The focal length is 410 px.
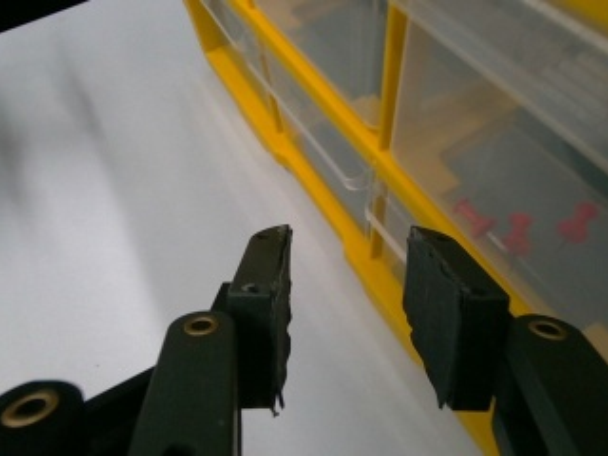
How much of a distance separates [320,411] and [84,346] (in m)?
0.158

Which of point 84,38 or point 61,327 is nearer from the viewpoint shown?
point 61,327

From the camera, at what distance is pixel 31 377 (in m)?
0.261

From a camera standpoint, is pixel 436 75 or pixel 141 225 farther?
pixel 141 225

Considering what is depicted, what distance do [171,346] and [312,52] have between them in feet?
0.513

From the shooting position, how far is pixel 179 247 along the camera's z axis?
296mm

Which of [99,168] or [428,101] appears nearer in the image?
[428,101]

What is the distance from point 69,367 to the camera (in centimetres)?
26.1

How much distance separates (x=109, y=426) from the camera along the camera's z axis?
6.4cm

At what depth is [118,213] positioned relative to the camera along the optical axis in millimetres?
319

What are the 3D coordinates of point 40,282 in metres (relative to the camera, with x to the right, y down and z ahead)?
(-0.189, 0.039, 0.297)

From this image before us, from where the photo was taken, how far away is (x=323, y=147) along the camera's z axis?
0.205m

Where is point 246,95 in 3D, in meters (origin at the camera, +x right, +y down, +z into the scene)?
(-0.047, -0.107, 0.334)

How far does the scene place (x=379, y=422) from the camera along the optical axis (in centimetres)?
22.2

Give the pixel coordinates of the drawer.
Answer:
(561, 236)

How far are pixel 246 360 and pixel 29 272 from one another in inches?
11.59

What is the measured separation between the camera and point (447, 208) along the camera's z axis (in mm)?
148
